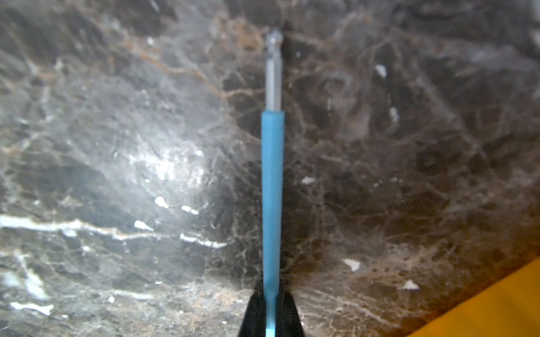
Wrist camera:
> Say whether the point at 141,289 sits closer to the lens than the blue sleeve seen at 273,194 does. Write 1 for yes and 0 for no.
0
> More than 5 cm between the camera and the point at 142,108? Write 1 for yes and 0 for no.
1
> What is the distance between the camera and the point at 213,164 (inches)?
2.7 in.
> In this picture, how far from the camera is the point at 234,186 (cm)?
7.2 cm.
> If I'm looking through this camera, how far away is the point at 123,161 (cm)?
6.9 cm.
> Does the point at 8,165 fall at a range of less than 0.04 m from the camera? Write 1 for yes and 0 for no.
0
